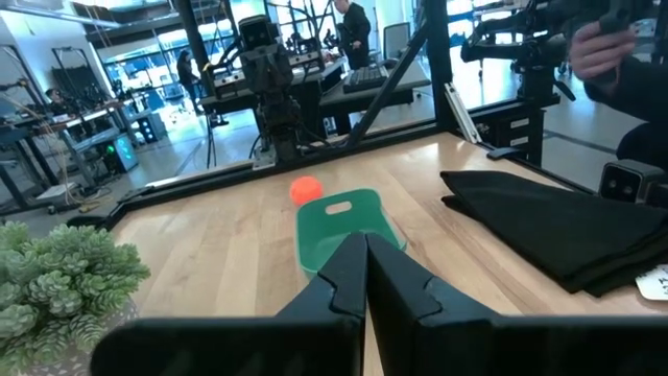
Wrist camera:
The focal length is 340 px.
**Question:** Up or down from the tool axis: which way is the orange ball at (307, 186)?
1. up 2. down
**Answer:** 2

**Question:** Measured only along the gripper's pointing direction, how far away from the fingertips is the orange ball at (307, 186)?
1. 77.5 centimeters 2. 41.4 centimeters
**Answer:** 2

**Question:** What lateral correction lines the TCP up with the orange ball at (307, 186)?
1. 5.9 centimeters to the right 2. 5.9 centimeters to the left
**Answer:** 2

